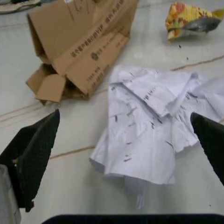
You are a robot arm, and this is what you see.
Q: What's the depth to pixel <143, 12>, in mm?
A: around 423mm
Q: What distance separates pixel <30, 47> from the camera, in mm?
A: around 339mm
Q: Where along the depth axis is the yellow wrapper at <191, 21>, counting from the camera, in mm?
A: around 281mm
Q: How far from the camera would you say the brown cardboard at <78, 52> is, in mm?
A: around 240mm
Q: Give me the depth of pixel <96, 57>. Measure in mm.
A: around 239mm
